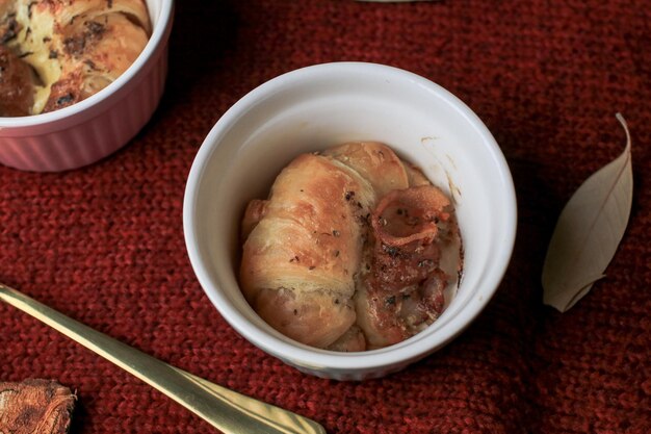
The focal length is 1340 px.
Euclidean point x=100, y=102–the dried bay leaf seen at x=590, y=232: 15 cm
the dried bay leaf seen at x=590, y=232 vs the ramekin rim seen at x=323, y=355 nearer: The ramekin rim
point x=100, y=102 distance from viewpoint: 39 cm
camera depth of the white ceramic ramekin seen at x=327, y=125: 39 cm
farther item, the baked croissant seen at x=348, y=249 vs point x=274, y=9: Point x=274, y=9
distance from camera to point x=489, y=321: 40 cm
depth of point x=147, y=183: 42 cm
